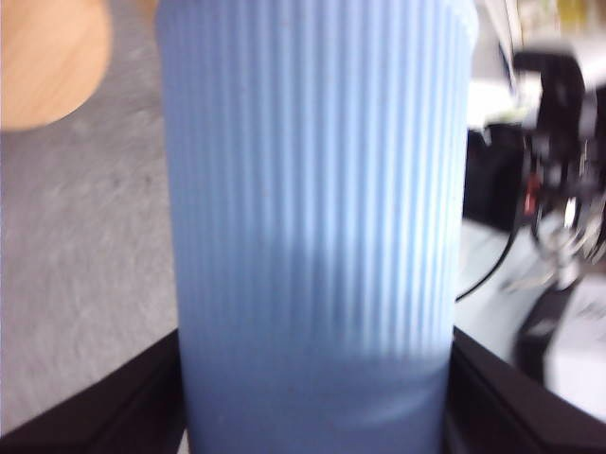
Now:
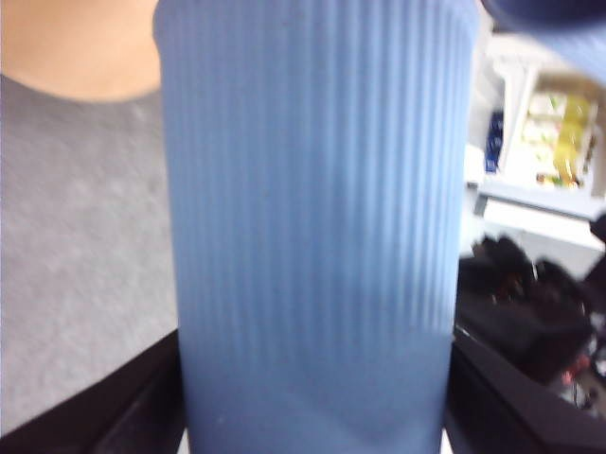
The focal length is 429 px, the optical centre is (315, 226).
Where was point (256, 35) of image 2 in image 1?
moved
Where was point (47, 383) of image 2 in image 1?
[85, 356]
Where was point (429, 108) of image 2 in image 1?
moved
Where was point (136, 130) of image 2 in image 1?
[82, 138]
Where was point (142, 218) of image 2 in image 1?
[117, 208]
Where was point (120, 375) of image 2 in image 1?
on the gripper
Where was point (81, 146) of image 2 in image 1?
[40, 160]
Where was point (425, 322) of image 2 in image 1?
moved
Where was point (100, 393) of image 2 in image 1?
on the gripper
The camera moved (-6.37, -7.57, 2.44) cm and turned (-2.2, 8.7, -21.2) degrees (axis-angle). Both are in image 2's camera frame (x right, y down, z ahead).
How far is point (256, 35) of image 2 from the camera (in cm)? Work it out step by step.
Match in image 1: it moved, so can't triangulate
Depth ≈ 6.6 cm
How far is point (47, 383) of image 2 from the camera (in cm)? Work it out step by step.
Match in image 1: (85, 356)
Lens distortion: small
With the camera's turn undone = (85, 356) rotated by (2.2, -8.7, 21.2) degrees = (-37, 238)
Shift in y = 238 - 383 = -145 px
Pixels from centre = 238 - 226 = 12 px
Depth = (focal length * move down - pixels from centre * move ahead) / shift = (429 * (-7.57) - 12 * 2.44) / (-145) = (-3247.53 - 29.28) / (-145) = -3276.81 / (-145) = 22.6 cm
